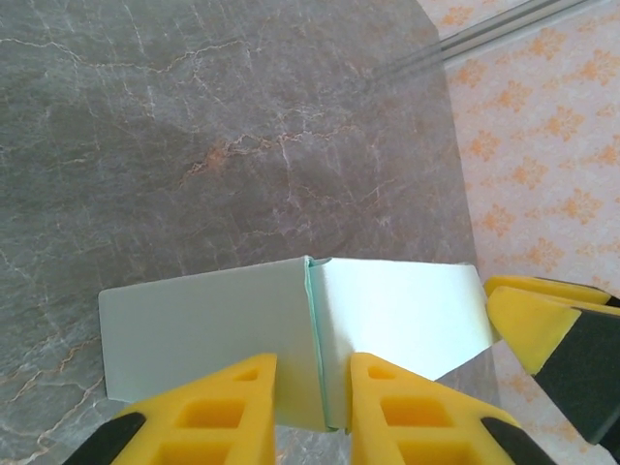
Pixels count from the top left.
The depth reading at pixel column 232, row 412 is 0.070m.
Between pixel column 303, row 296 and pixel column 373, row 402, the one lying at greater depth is pixel column 303, row 296.
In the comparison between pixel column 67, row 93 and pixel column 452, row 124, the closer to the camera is pixel column 67, row 93.
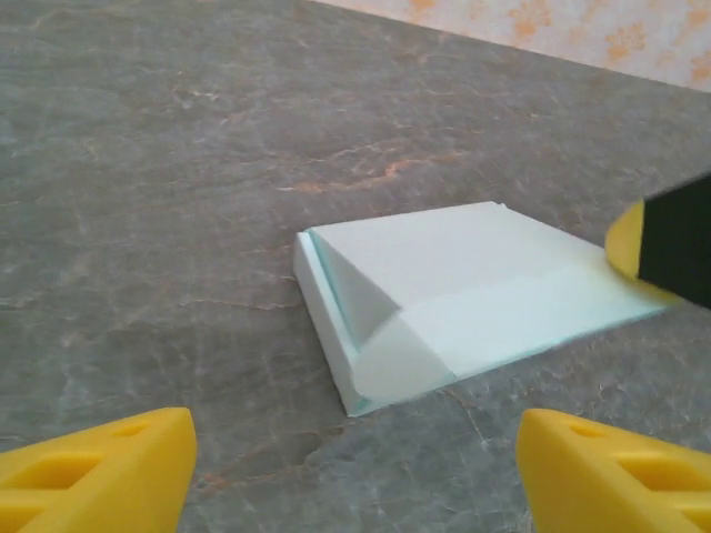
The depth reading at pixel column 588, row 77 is 0.573m.
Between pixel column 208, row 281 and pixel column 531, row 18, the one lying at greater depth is pixel column 531, row 18.
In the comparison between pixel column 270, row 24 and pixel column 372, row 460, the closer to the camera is pixel column 372, row 460.
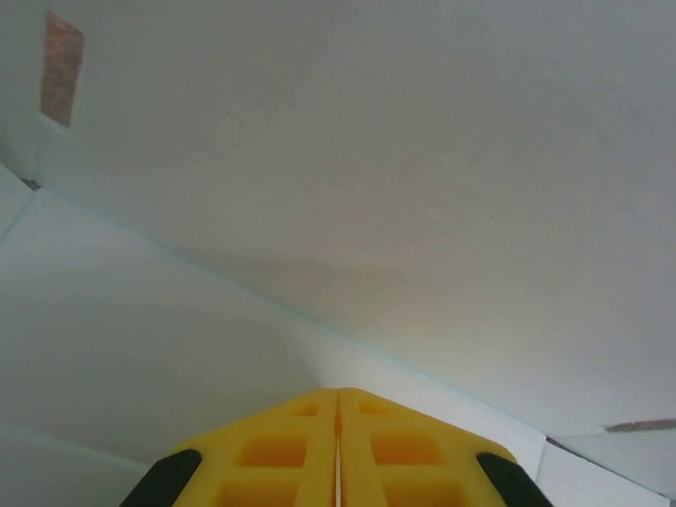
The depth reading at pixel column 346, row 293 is 0.087m.
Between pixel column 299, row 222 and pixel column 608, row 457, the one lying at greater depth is pixel column 608, row 457.
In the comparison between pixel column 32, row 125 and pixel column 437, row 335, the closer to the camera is pixel column 32, row 125.
